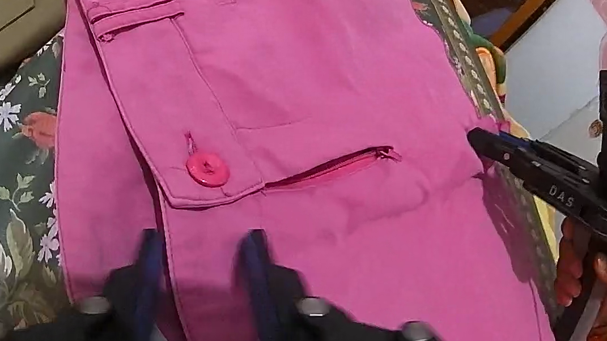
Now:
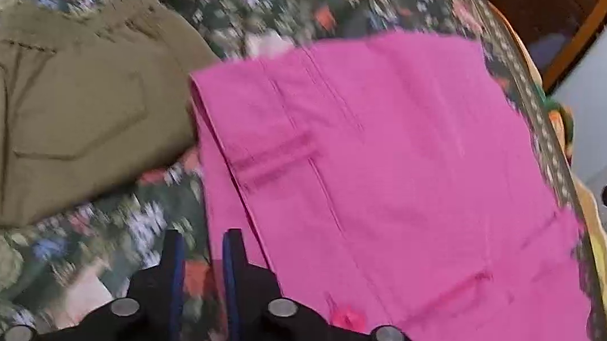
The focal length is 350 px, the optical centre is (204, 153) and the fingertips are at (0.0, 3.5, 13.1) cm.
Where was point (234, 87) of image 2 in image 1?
out of view
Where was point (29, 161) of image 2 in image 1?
out of view
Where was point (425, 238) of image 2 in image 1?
[306, 103]
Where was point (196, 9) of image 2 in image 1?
out of view
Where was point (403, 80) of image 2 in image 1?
out of view
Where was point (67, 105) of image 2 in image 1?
out of view
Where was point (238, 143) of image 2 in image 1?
[98, 2]
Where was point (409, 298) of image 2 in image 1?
[285, 155]
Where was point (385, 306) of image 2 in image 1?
[254, 160]
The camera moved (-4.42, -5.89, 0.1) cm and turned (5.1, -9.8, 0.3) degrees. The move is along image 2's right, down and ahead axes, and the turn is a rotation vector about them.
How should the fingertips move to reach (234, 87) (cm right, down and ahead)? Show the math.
Same point in image 1: out of view, so can't triangulate
Estimated depth: about 19.1 cm
Right of the camera = (x - centre x) * depth / focal length = (234 - 204) * 19.1 / 350 = 1.6 cm
Down from the camera = (y - centre y) * depth / focal length = (87 - 153) * 19.1 / 350 = -3.6 cm
From the fingertips = (right, down, depth) - fingertips = (1.6, -3.6, 19.1) - (0.0, 3.5, 13.1) = (1.6, -7.1, 6.0) cm
If I closed now, would that point be between the fingertips? no
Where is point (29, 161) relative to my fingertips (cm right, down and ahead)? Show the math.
Same point in image 1: out of view, so can't triangulate
Estimated depth: about 25.4 cm
Right of the camera: about -13.9 cm
Down from the camera: about 0.7 cm
From the fingertips = (right, down, depth) - fingertips = (-13.9, 0.7, 25.4) - (0.0, 3.5, 13.1) = (-13.9, -2.8, 12.3) cm
If I closed now, would that point be between the fingertips? no
